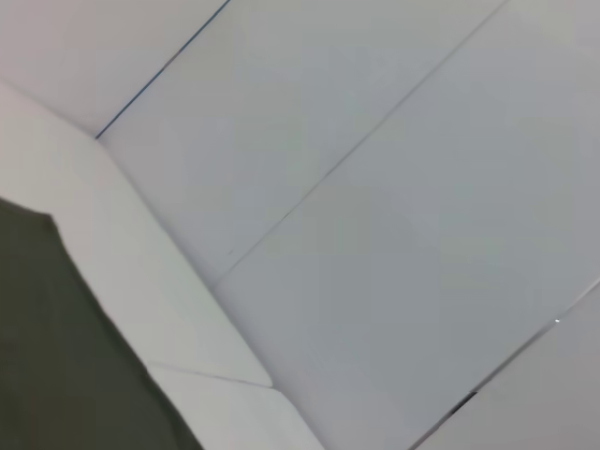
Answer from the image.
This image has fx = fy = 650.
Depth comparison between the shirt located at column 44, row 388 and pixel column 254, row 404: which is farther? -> Looks like pixel column 254, row 404.
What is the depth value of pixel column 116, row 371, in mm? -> Around 584 millimetres.
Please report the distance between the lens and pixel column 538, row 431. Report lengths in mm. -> The depth is 802 millimetres.
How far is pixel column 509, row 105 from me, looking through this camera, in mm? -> 931 millimetres from the camera.
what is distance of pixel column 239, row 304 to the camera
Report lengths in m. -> 1.015 metres from the camera.
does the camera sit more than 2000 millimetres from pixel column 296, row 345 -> nope
